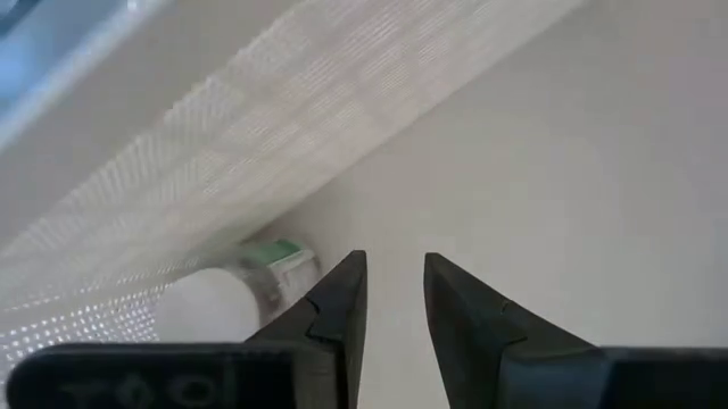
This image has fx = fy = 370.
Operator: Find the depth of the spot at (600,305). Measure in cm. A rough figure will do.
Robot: About 25 centimeters.
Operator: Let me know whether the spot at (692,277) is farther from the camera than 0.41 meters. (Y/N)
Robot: N
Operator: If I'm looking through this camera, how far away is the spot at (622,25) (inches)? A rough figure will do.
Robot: Around 8 inches.
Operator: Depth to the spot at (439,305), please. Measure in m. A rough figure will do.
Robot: The depth is 0.09 meters.
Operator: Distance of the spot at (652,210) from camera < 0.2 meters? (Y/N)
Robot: N
